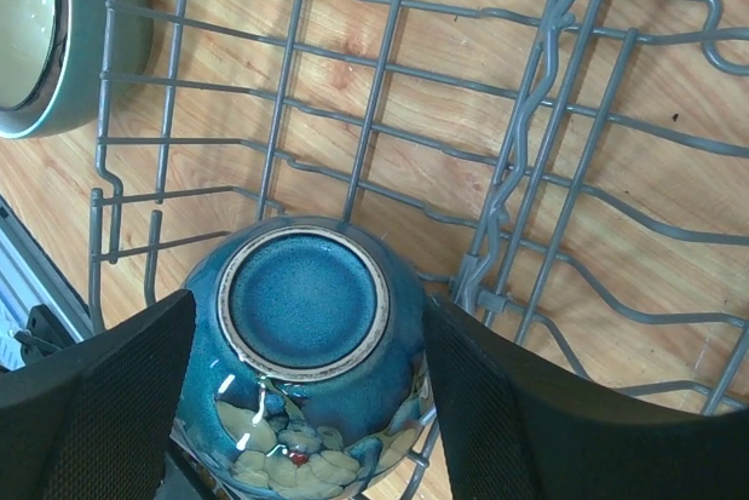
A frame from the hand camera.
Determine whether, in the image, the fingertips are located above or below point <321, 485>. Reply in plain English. In the image, the fingertips are above point <321, 485>.
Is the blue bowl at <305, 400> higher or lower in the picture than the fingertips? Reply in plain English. In the picture, the blue bowl at <305, 400> appears lower than the fingertips.
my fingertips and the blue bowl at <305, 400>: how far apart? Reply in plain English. roughly 4 centimetres
